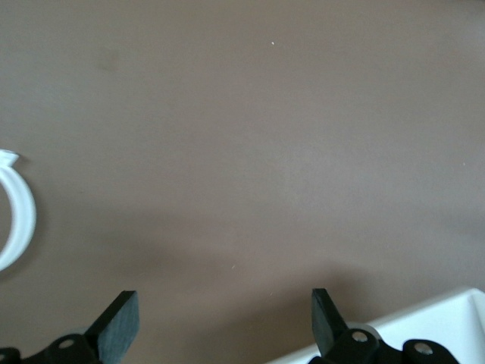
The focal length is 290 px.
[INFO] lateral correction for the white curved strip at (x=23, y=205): left
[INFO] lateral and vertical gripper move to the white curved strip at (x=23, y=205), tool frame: left 26.3 cm, up 2.1 cm
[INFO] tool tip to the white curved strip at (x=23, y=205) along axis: 19.6 cm
